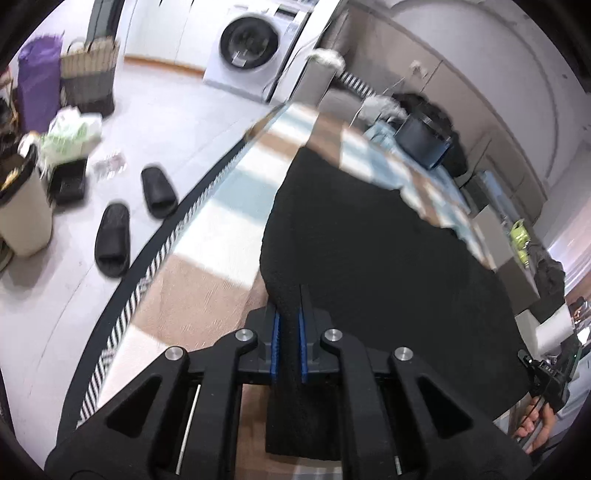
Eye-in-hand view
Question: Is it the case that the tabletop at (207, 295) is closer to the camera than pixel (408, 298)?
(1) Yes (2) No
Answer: 1

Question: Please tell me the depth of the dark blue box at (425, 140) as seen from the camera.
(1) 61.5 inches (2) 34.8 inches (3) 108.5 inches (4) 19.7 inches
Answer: 2

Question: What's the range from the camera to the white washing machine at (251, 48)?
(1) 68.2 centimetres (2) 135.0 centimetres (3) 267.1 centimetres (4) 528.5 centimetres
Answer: 2

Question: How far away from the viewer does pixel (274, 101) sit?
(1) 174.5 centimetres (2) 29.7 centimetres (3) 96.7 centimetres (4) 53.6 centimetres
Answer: 1

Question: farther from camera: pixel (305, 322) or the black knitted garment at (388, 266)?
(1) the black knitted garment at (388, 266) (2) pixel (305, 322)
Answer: 1

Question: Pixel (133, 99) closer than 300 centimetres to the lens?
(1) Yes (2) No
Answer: 1

